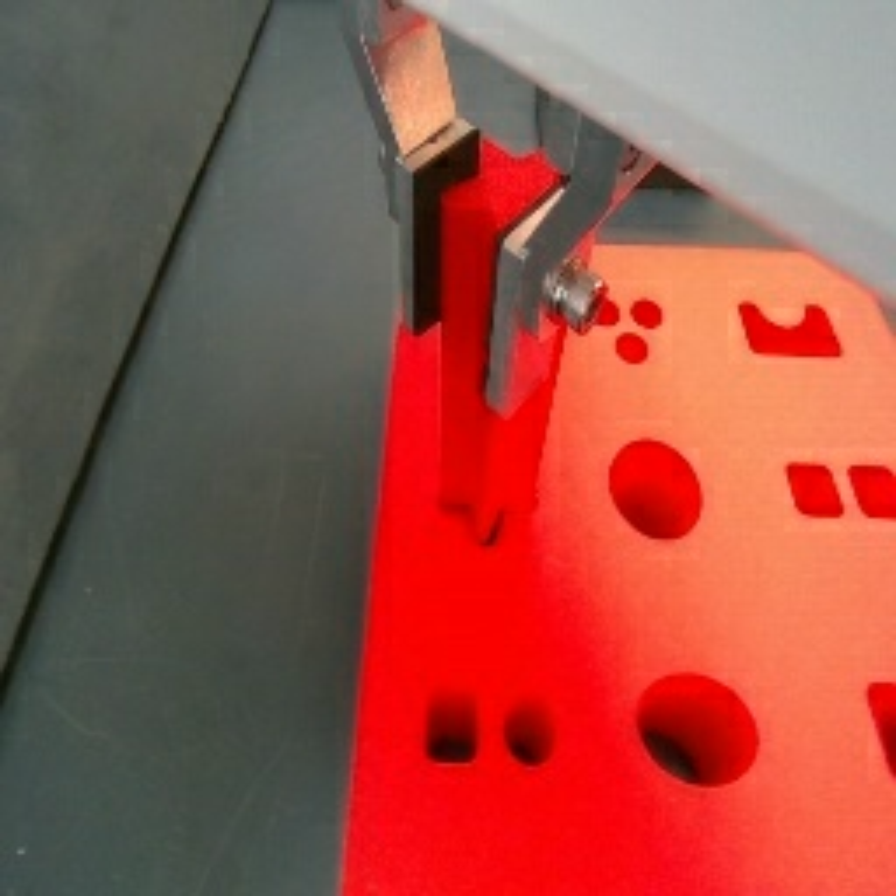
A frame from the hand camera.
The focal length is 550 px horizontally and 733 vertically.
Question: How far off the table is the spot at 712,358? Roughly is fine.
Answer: approximately 5 cm

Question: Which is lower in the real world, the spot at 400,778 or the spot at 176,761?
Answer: the spot at 176,761

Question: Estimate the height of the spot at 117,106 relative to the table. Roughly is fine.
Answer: approximately 5 cm

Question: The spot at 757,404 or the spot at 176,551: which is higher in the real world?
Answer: the spot at 757,404

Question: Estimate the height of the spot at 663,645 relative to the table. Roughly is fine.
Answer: approximately 5 cm

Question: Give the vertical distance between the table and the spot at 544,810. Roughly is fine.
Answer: approximately 5 cm

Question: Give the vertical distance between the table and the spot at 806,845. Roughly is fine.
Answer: approximately 5 cm

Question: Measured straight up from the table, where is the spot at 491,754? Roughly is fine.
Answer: approximately 5 cm

